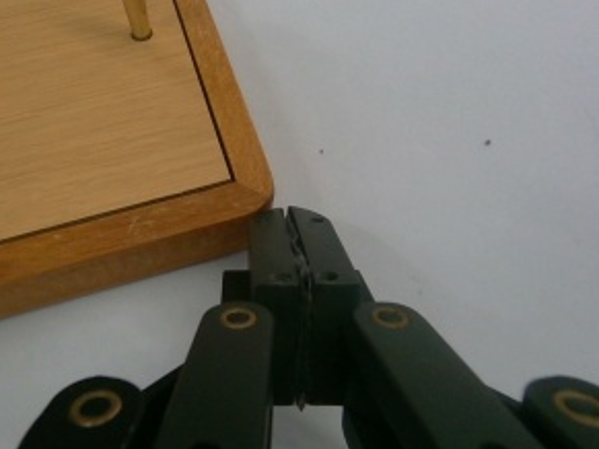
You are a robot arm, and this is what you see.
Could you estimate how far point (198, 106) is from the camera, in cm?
Roughly 11.1 centimeters.

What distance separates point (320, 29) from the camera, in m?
Maybe 0.154 meters.

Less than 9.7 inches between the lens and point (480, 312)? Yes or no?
Yes.

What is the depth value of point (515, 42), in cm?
The depth is 15.9 centimeters.

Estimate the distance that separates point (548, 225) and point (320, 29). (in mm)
About 93 millimeters.

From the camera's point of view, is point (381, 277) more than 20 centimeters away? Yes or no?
No.

